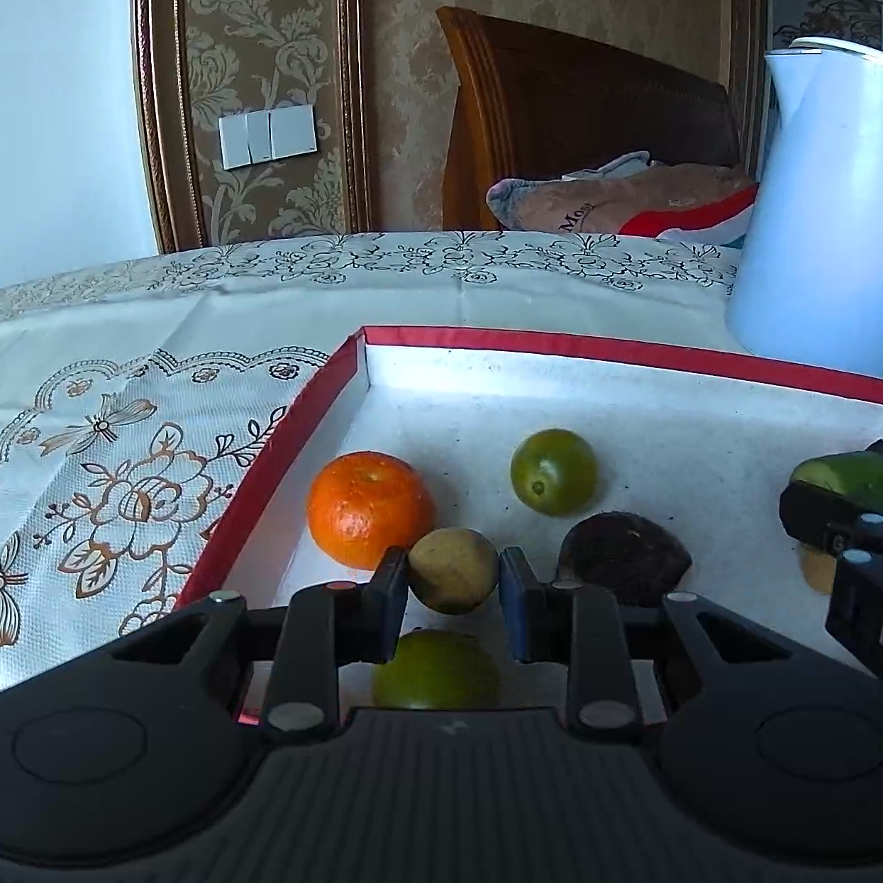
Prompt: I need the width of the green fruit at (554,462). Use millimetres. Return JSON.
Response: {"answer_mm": 32}

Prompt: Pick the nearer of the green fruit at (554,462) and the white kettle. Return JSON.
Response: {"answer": "green fruit"}

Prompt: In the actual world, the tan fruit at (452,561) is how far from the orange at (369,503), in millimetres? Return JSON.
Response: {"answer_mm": 39}

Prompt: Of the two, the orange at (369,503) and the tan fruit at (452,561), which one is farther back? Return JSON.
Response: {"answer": "orange"}

